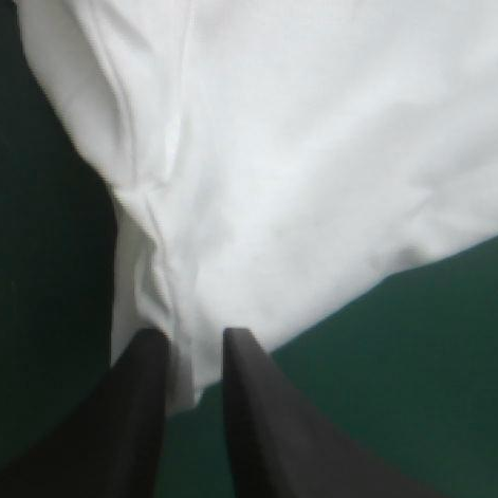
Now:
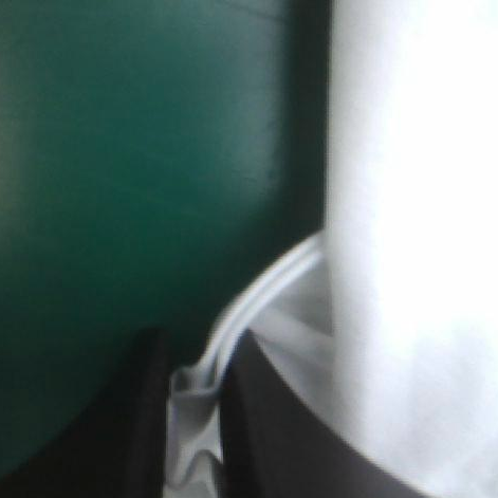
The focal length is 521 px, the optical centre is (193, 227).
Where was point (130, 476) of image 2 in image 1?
on the gripper
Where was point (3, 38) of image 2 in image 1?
out of view
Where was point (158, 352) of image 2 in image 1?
on the gripper
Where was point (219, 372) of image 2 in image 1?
on the gripper
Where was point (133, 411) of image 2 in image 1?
on the gripper
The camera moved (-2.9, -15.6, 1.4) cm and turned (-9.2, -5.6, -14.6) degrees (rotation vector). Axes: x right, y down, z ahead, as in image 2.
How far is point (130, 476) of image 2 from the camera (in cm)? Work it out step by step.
Same point in image 1: it moves with the camera, so can't triangulate
Estimated depth ~ 6.4 cm
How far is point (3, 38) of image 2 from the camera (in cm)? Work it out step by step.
Same point in image 1: out of view, so can't triangulate
Estimated depth ~ 9.4 cm
